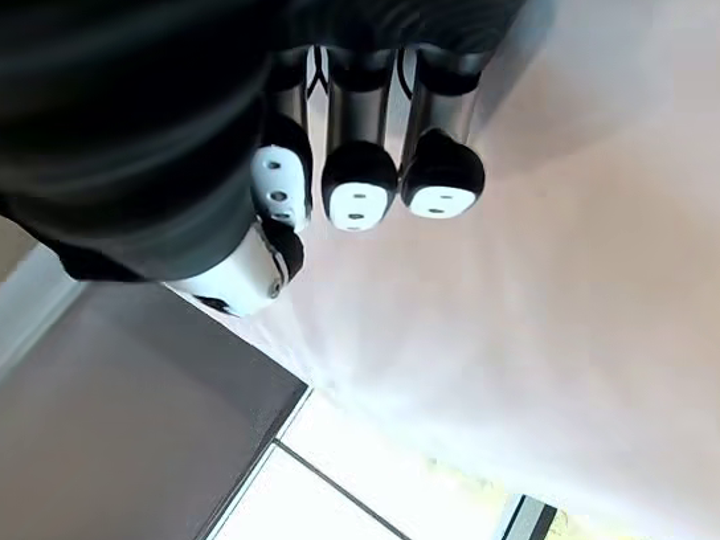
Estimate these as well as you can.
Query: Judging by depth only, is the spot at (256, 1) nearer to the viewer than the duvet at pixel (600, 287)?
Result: yes
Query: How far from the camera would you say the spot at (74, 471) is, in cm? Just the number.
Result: 143.3
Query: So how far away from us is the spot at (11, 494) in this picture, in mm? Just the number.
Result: 1338
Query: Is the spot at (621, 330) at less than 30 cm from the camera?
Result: yes
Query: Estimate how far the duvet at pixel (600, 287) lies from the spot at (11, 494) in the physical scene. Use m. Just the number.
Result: 1.992
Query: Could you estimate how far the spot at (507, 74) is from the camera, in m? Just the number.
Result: 0.101
